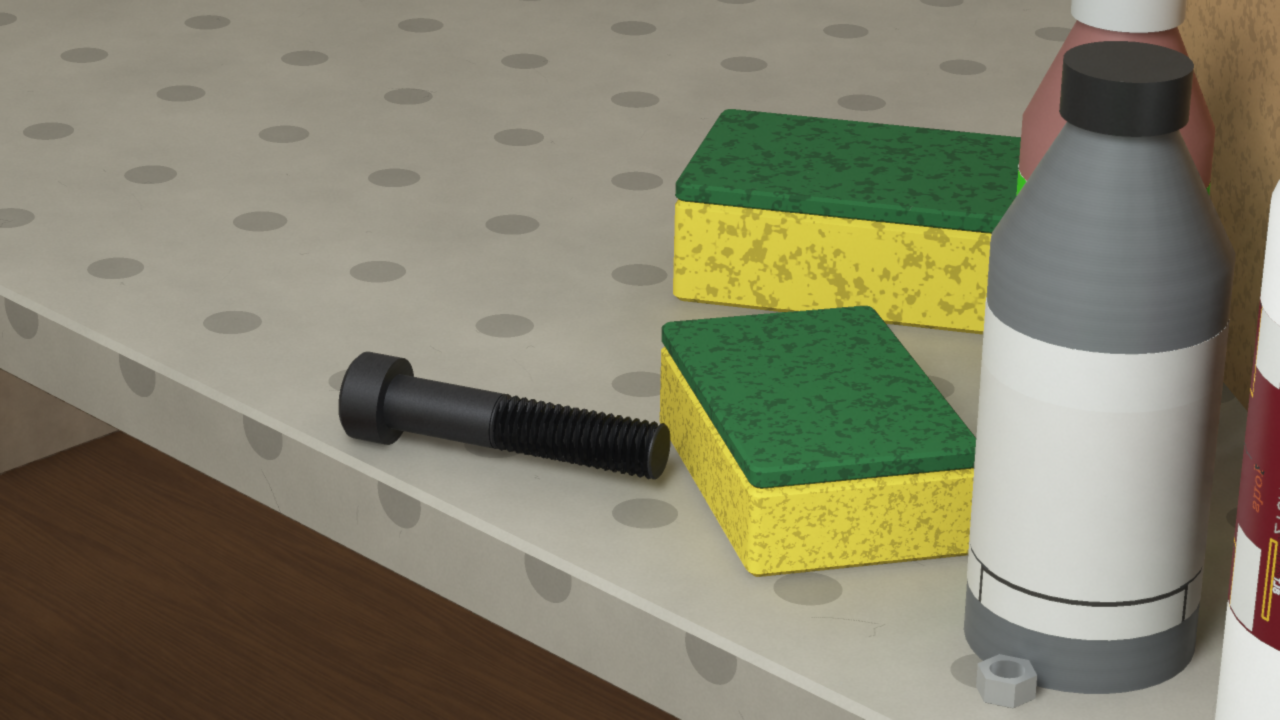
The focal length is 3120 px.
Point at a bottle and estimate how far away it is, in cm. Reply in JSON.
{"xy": [1101, 388], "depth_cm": 72.5}
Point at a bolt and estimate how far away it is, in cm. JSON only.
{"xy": [493, 420], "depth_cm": 85.6}
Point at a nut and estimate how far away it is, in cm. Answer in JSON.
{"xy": [1006, 681], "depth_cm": 74.9}
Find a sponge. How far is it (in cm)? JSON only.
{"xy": [842, 217], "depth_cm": 94.9}
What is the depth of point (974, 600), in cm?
77.1
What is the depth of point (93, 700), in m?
2.583
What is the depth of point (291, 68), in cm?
116.9
